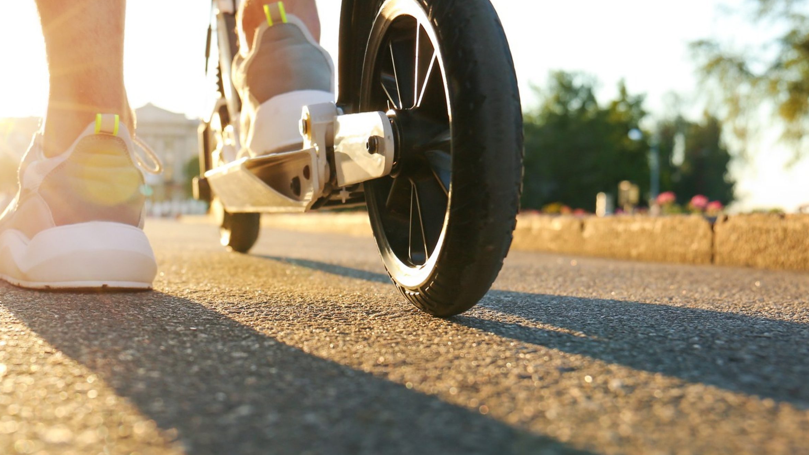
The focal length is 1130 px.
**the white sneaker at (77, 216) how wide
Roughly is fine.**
0.12 metres

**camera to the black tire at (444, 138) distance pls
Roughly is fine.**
0.71 metres

